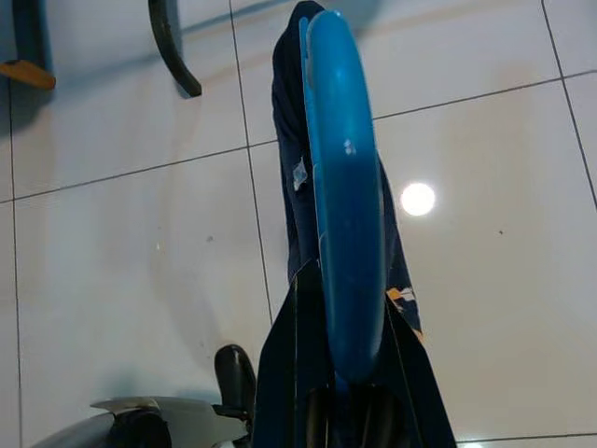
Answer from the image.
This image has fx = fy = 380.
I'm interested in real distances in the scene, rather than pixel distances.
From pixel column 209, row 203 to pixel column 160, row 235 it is 0.120 metres.
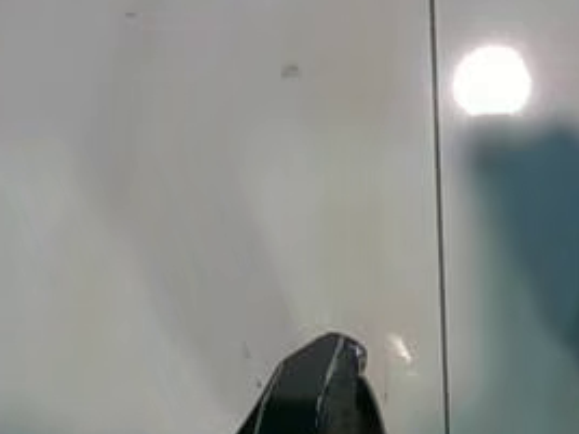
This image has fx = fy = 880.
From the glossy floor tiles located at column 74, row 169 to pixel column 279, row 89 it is 0.150 metres.
